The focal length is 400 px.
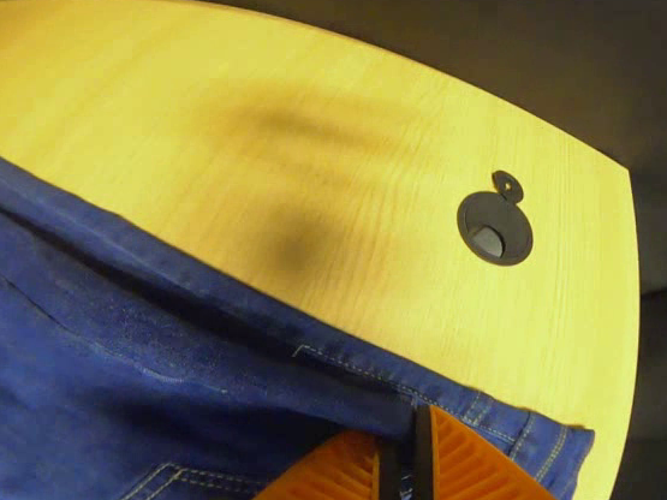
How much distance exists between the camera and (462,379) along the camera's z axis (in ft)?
0.59

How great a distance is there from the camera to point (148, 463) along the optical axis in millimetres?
132

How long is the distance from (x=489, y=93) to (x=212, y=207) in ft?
0.85

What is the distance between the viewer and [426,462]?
97 mm

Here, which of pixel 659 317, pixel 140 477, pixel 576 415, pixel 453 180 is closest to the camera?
pixel 140 477

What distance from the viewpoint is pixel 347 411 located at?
135mm

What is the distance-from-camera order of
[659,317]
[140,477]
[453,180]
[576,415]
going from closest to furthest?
[140,477]
[576,415]
[453,180]
[659,317]

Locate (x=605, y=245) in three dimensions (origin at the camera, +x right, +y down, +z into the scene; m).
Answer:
(0.207, -0.004, 0.241)

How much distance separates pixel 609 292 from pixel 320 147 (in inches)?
9.15

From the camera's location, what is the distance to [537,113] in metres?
0.29

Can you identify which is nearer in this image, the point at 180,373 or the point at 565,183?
the point at 180,373

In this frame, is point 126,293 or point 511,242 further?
point 511,242

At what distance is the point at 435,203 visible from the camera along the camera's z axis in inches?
9.01

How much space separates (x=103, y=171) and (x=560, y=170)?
335 millimetres

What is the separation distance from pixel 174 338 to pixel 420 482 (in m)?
0.11

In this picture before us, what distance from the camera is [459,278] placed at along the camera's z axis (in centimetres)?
20.8

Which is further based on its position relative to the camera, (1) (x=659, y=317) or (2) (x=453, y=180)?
(1) (x=659, y=317)

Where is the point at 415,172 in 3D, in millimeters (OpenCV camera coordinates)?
(51, -57, 237)

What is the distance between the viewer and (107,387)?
0.14 metres

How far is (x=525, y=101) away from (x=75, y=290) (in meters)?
0.36

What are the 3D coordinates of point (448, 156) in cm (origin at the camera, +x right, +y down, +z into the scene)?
(7.8, -7.4, 25.0)

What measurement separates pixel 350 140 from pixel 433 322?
14.0cm

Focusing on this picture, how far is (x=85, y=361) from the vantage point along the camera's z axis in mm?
142
